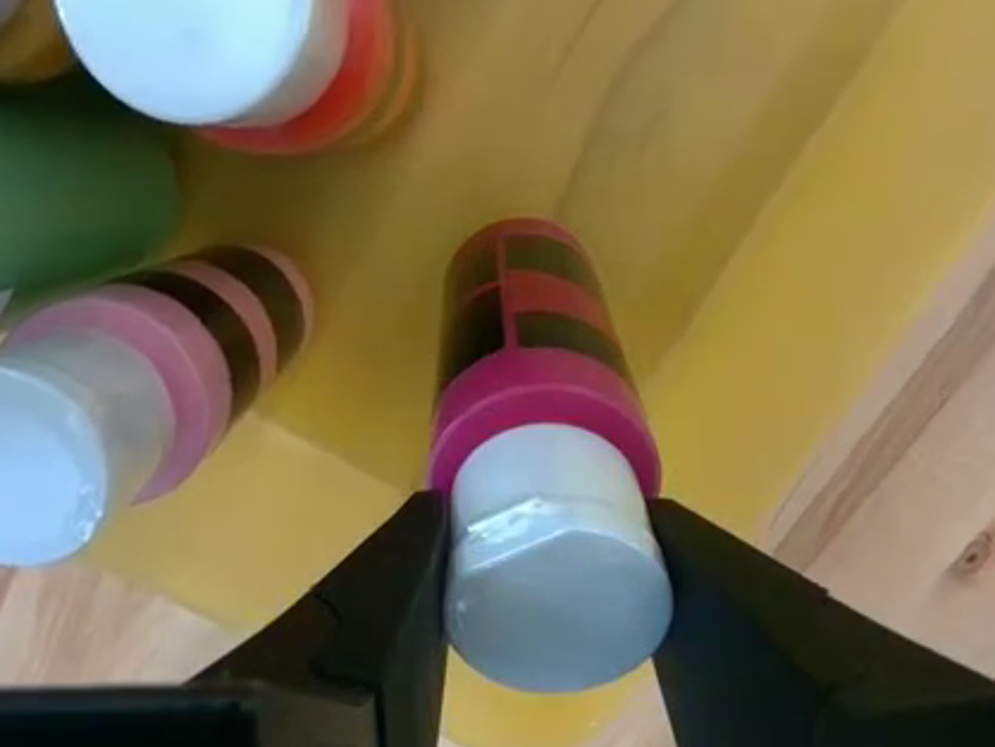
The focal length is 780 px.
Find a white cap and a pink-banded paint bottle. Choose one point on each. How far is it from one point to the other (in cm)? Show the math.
White cap: pixel (34, 430), depth: about 9.3 cm
Pink-banded paint bottle: pixel (545, 454), depth: about 9.5 cm
Gap in the image plane: about 6.2 cm
Depth gap = 9.5 - 9.3 = 0.2 cm
Distance = sqrt(gap in the image plane^2 + depth gap^2) = sqrt(6.2^2 + 0.2^2) = 6.2 cm
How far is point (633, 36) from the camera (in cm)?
17.0
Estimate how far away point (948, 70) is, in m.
0.171
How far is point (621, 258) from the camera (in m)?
0.185
